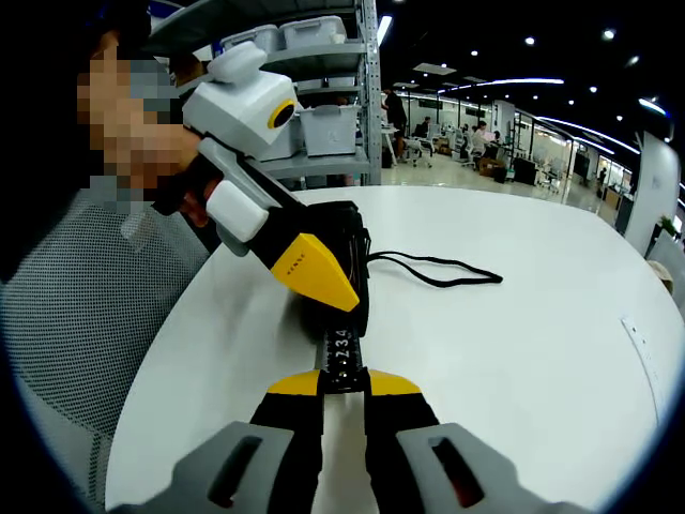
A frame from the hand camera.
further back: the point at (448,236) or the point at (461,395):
The point at (448,236)
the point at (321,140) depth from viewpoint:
39.5 inches
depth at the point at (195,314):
7.6 inches
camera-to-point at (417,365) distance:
5.8 inches
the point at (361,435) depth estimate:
4.3 inches
